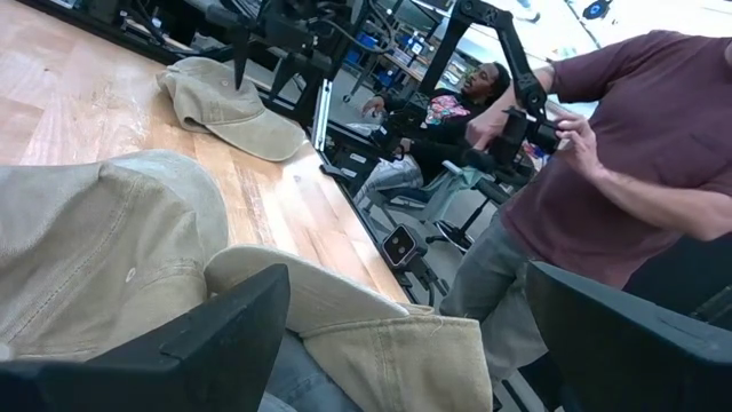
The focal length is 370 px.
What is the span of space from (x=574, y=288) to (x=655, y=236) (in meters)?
0.821

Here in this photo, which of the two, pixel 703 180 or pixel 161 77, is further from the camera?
pixel 703 180

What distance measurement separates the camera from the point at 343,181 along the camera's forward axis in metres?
0.662

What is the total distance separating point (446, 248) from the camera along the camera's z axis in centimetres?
313.5

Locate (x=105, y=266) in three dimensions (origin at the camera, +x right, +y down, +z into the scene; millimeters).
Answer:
(-154, 33, 214)

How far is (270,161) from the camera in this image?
0.545 metres

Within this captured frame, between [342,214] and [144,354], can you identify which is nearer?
[144,354]

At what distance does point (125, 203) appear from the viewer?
0.766 ft

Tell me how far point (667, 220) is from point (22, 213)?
822 millimetres

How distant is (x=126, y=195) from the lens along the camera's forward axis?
236 millimetres

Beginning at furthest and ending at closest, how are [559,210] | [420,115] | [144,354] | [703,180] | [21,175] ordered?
[420,115] → [559,210] → [703,180] → [21,175] → [144,354]

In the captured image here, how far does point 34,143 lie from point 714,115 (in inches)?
37.06

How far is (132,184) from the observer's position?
24.1cm

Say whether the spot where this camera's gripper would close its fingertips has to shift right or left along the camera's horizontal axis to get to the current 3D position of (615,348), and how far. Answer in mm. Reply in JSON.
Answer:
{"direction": "right", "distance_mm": 39}

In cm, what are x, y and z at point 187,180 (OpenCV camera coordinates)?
(-13.4, -2.2, 27.2)

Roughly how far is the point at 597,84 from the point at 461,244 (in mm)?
2677

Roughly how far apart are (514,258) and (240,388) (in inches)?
36.04

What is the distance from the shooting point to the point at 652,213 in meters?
0.637

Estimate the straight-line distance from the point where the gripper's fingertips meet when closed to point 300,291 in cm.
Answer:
12.2

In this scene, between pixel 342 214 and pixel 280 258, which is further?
pixel 342 214

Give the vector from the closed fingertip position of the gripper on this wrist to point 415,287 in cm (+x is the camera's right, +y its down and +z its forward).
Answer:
(4.9, 8.0, 35.9)

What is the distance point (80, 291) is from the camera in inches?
8.15

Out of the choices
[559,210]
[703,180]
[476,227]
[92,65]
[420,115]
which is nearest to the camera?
[92,65]

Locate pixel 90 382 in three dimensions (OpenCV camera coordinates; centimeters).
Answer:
(-3.2, 2.0, 4.2)

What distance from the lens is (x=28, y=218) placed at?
198 millimetres

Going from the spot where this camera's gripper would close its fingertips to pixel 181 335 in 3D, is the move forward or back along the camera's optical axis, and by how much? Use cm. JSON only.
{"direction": "back", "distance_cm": 4.4}

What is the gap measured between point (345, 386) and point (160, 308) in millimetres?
109
